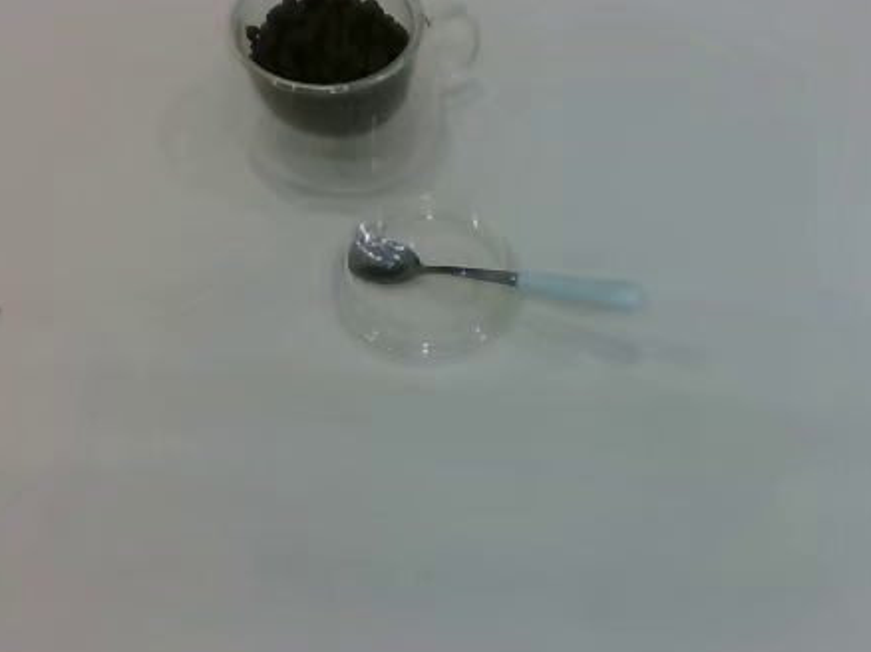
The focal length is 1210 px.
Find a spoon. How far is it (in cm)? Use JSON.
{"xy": [378, 259], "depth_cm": 56.3}
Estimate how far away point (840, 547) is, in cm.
50.5
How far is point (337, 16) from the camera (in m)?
0.55
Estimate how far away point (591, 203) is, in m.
0.59
